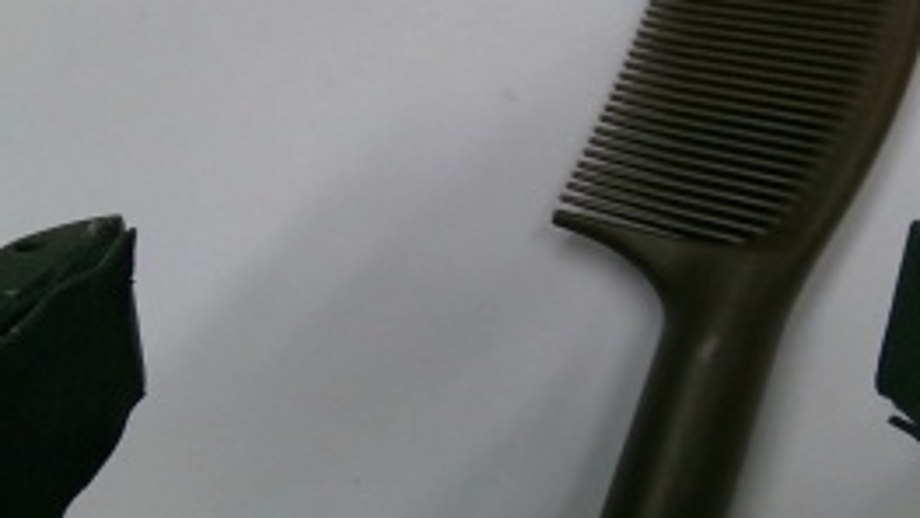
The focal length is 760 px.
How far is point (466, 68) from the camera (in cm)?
16.8
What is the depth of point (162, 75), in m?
0.188
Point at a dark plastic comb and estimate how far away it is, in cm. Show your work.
Location: (760, 89)
Opposite edges: (567, 187), (802, 278)
Size in the image = √((802 − 567)² + (278 − 187)²) = 252 px
Physical size ≈ 4.6 cm
Depth = focal length × physical size ÷ size in the image = 760 × 4.6 ÷ 252 = 13.9 cm
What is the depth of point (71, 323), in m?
0.076
